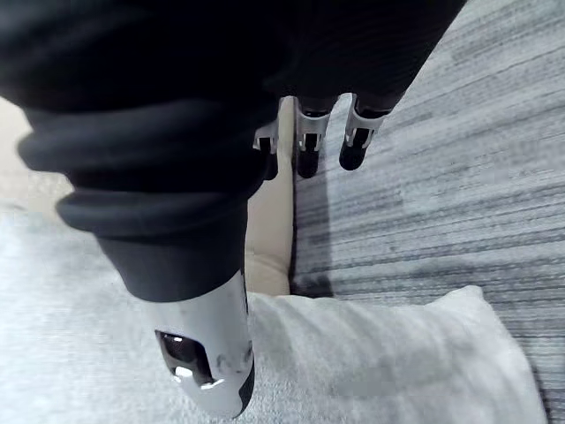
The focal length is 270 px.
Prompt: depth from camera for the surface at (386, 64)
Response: approximately 2.7 in

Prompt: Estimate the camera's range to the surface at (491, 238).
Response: approximately 17.9 in

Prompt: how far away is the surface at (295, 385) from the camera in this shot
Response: approximately 5.6 in

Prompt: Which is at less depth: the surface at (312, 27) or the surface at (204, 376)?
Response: the surface at (312, 27)

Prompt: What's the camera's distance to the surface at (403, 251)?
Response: approximately 21.3 in

